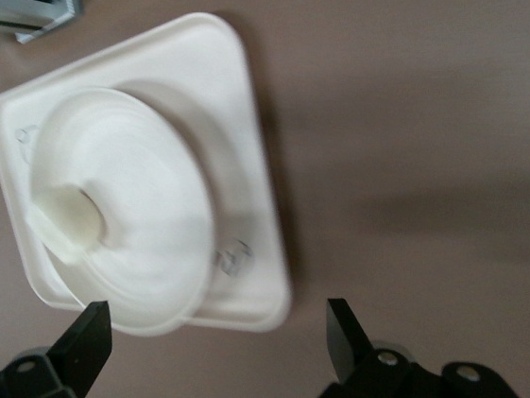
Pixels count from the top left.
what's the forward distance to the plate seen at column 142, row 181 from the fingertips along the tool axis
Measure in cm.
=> The remaining forward travel before the fingers are even with the plate seen at column 142, row 181 is 14.5 cm.
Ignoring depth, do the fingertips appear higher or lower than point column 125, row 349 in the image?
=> In the image, the fingertips appear higher than point column 125, row 349.
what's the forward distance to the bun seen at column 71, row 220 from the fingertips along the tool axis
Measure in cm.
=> The remaining forward travel before the fingers are even with the bun seen at column 71, row 220 is 14.5 cm.
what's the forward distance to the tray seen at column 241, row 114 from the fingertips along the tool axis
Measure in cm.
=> The remaining forward travel before the fingers are even with the tray seen at column 241, row 114 is 9.9 cm.
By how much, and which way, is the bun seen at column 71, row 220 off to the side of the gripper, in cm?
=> The left-right offset of the bun seen at column 71, row 220 with respect to the end effector is 13.2 cm to the left.
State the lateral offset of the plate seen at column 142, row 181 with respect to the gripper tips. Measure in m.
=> To line the gripper up with the plate seen at column 142, row 181, it needs to move 0.072 m to the left.
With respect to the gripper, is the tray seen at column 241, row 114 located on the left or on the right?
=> With the gripper as reference, the tray seen at column 241, row 114 sits to the right.
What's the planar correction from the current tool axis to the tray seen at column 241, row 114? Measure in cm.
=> To center the tray seen at column 241, row 114 on the tool axis, the gripper moves 1.0 cm to the right and 8.9 cm up.
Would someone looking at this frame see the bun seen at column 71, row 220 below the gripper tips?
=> No.
